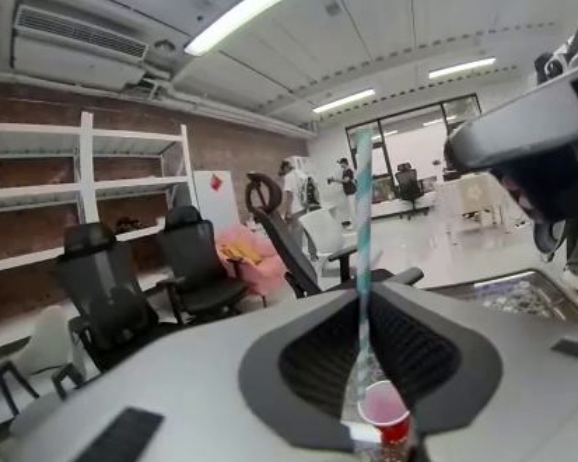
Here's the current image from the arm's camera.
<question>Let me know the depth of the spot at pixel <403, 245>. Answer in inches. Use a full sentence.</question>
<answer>The camera sees the spot at pixel <403, 245> at a depth of 100.9 inches.</answer>
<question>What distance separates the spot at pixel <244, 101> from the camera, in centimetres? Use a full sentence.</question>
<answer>The spot at pixel <244, 101> is at a depth of 300.6 centimetres.</answer>
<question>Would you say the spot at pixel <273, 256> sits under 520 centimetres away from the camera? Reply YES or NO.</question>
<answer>YES.</answer>
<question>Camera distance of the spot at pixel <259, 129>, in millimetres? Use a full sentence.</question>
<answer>Measured from the camera, the spot at pixel <259, 129> is 3572 millimetres away.</answer>
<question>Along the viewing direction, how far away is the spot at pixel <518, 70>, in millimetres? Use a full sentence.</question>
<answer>In camera coordinates, the spot at pixel <518, 70> has a depth of 1675 millimetres.</answer>
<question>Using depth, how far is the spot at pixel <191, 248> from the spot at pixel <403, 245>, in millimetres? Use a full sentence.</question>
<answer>The spot at pixel <191, 248> and the spot at pixel <403, 245> sit about 2437 millimetres from each other.</answer>
